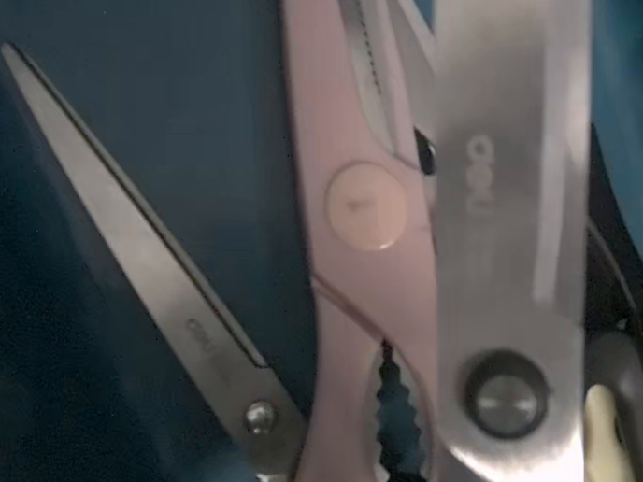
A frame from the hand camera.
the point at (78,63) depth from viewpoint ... 14.4 centimetres
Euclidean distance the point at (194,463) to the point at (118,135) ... 6.4 centimetres
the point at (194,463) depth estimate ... 14.3 centimetres
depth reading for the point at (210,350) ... 14.5 centimetres
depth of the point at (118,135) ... 14.4 centimetres
